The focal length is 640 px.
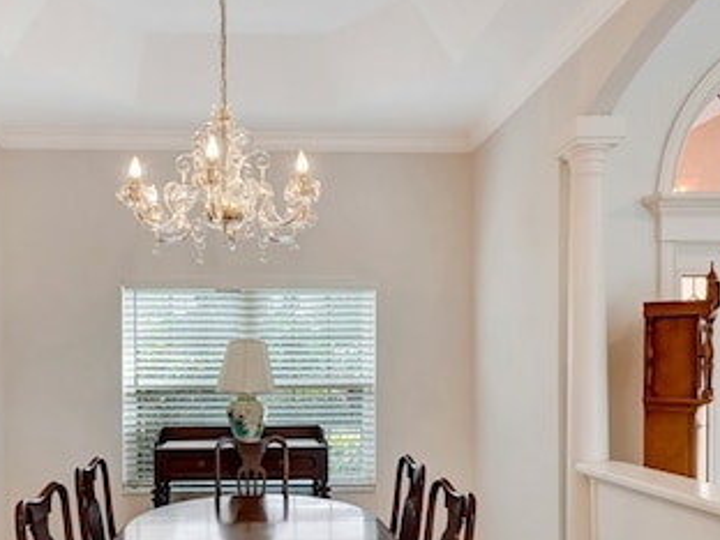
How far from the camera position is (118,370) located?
4.45 m

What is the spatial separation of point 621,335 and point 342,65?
2352 mm

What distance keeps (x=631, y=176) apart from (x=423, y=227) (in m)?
1.62

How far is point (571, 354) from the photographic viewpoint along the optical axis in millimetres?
3414

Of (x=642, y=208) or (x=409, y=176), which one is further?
(x=409, y=176)

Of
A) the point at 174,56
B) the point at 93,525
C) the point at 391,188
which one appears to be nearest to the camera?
the point at 93,525

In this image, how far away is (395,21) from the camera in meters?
4.03

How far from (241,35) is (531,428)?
9.88ft

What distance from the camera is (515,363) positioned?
163 inches

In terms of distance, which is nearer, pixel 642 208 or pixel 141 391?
pixel 642 208

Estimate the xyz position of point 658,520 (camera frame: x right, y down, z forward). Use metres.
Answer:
(1.20, 1.04, 2.72)

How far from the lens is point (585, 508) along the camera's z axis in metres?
3.23

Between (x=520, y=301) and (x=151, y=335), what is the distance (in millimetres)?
2587

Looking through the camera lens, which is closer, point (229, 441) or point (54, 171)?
point (229, 441)

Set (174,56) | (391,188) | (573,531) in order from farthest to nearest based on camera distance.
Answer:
(391,188) → (174,56) → (573,531)

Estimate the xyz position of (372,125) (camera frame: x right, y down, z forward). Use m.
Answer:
(0.05, -1.00, 4.80)

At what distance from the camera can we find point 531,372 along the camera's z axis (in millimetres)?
3903

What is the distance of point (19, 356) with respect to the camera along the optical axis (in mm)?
4309

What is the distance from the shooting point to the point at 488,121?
15.4 feet

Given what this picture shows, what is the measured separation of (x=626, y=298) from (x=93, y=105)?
3.43 metres

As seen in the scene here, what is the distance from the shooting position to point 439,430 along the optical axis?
4.81 meters

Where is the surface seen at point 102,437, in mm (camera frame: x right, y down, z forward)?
(-1891, 1224, 4345)

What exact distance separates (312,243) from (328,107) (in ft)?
3.17
